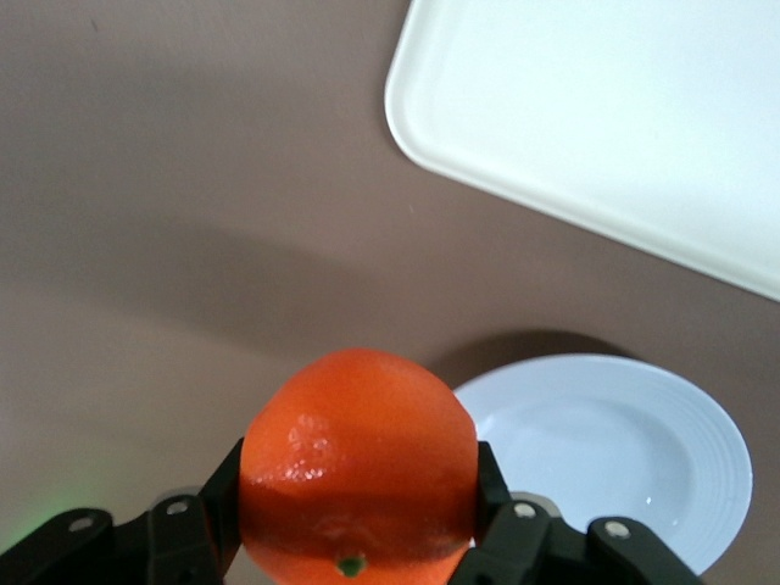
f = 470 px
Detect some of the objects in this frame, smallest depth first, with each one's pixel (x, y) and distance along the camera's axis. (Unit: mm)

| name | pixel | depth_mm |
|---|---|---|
| white tray | [653, 127] | 234 |
| white plate | [592, 435] | 302 |

